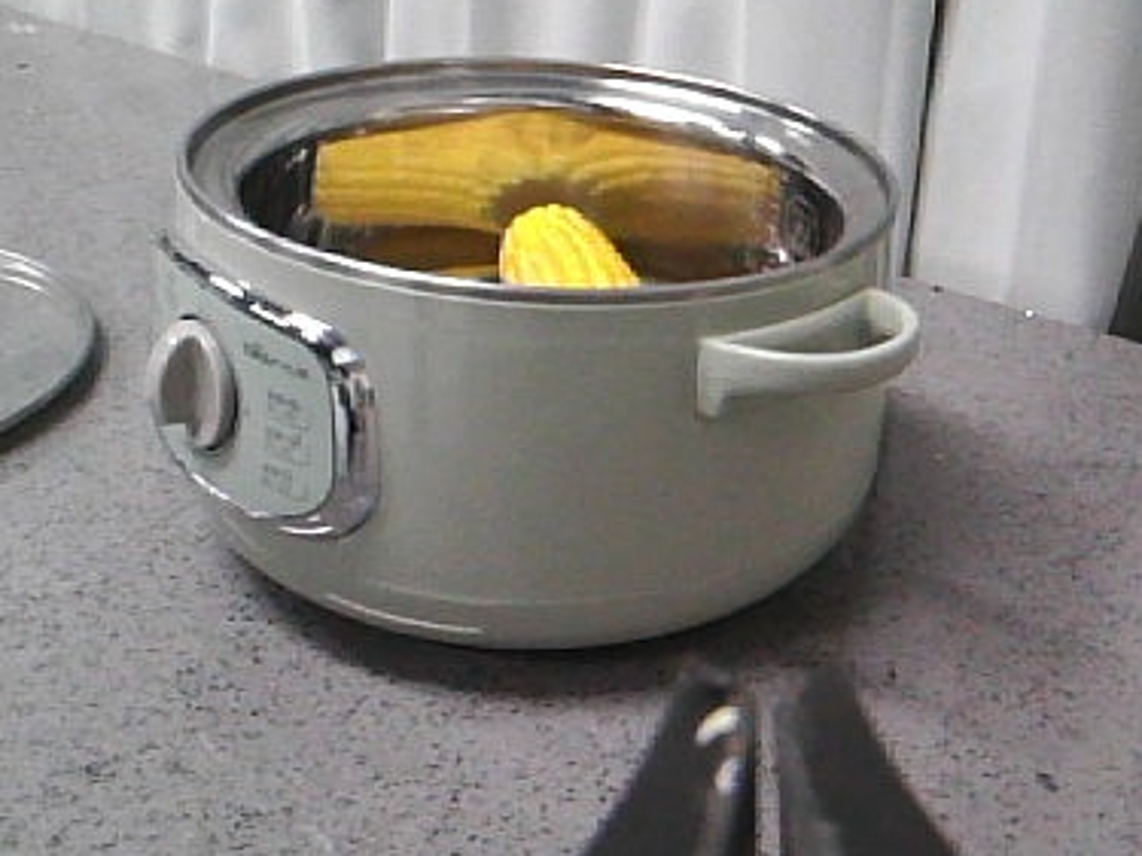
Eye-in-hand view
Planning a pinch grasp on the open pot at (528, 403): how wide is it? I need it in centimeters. 22.5
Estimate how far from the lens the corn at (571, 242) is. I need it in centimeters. 53.2
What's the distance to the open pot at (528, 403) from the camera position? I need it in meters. 0.414
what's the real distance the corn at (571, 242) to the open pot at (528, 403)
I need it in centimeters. 13.0
